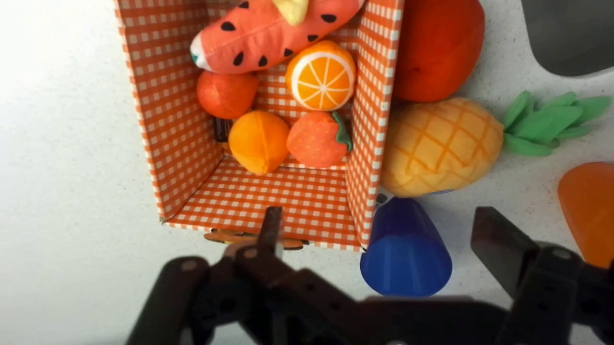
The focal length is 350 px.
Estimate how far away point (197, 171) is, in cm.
33.4
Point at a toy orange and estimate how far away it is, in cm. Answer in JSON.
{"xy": [320, 73], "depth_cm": 27.5}
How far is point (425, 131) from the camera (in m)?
0.254
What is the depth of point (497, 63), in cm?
28.9
